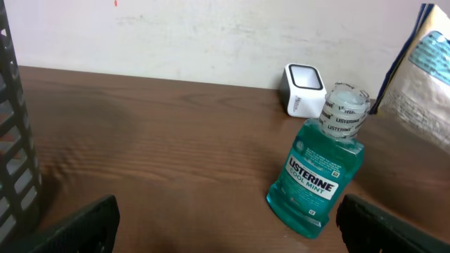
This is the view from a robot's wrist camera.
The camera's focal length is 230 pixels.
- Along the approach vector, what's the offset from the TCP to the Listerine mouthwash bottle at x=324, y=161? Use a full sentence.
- The axial distance from the jaws to the Listerine mouthwash bottle at x=324, y=161 is 4.4 in.
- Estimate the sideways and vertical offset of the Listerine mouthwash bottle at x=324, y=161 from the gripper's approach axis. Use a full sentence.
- The alignment correction needed for the Listerine mouthwash bottle at x=324, y=161 in the tool frame is 3.7 in to the right and 2.1 in down.
